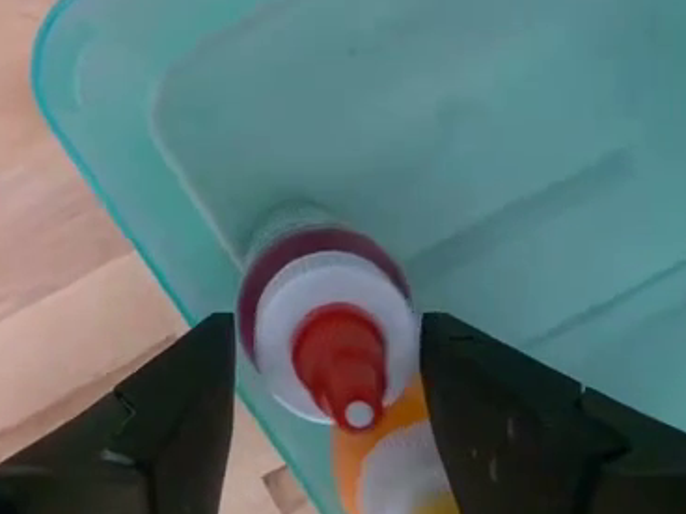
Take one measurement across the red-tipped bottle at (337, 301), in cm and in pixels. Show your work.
Real size ≈ 3.1 cm
Opposite edges: (267, 385), (381, 250)
Apparent size = √((381 - 267)² + (385 - 250)²) = 177 px
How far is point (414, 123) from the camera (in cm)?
19.1
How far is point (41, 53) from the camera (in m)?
0.185
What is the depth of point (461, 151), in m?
0.192
